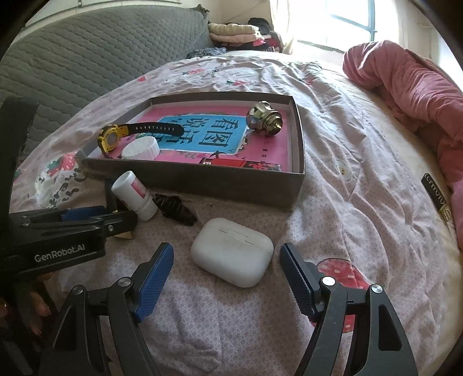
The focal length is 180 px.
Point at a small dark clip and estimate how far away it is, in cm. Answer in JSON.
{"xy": [175, 210], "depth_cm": 15.3}
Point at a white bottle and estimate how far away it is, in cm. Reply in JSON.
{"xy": [134, 195], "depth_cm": 13.7}
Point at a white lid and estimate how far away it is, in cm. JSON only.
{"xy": [141, 148], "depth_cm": 19.2}
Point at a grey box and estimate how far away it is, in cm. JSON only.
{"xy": [220, 185], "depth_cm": 15.2}
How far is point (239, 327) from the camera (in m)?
0.093
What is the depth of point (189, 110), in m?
0.309
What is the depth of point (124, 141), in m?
0.252
